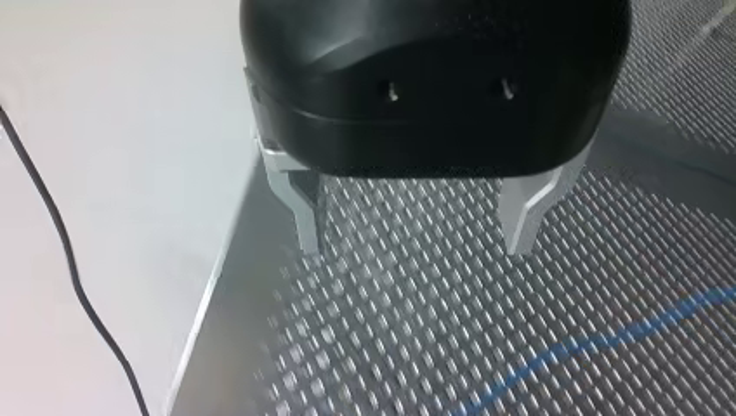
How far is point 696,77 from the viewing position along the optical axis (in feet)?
2.466

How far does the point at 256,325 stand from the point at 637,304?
357 millimetres

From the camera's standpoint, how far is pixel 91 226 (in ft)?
1.302

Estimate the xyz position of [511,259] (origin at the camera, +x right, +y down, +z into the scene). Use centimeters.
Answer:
(12.7, 3.2, 48.8)

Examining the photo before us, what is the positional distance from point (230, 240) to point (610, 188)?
40.8cm

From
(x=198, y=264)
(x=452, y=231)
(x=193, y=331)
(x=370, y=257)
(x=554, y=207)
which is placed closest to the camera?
(x=193, y=331)

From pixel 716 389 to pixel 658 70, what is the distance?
450 millimetres

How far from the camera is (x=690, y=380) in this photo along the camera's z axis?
47.4 centimetres

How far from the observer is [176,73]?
20.11 inches

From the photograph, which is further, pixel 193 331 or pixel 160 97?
pixel 160 97

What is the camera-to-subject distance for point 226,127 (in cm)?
48.6

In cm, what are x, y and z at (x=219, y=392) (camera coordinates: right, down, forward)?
(-10.5, 11.4, 35.9)

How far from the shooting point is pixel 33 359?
1.114 feet

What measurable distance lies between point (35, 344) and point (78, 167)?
14.5 cm

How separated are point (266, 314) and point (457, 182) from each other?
231mm

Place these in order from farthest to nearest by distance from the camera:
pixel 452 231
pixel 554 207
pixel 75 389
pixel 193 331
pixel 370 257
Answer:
pixel 554 207 → pixel 452 231 → pixel 370 257 → pixel 193 331 → pixel 75 389

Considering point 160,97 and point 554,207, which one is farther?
point 554,207

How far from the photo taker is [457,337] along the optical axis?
431mm

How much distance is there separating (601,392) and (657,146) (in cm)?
34.4

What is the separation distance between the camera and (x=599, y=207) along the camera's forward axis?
0.557 m

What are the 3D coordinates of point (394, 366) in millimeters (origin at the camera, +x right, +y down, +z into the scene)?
(16, 109, 403)

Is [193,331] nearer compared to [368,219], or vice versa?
[193,331]

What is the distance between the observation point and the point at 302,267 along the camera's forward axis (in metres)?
0.424
